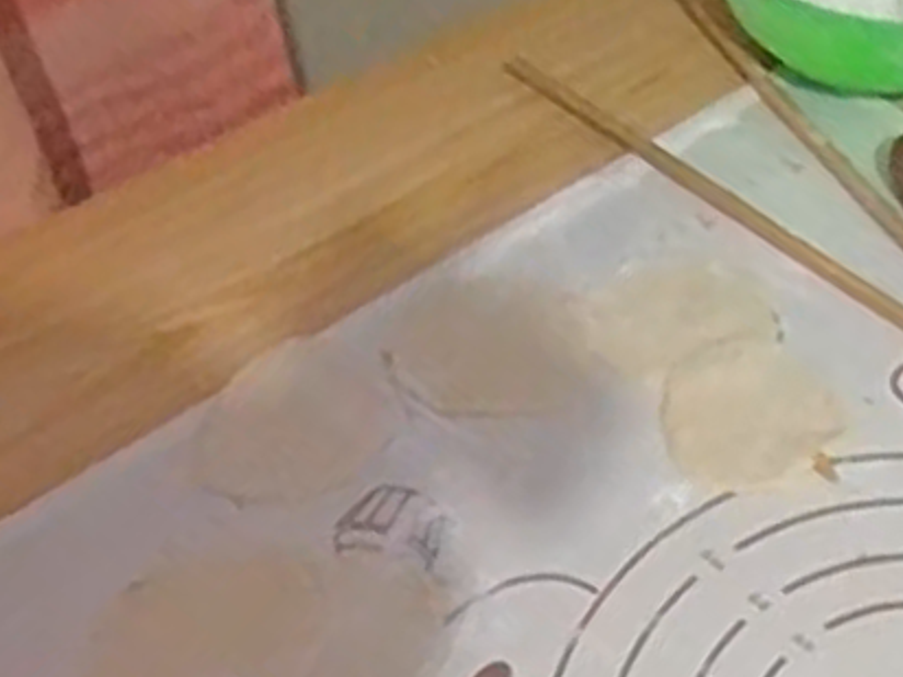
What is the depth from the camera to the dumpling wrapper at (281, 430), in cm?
48.0
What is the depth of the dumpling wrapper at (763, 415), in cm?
47.5
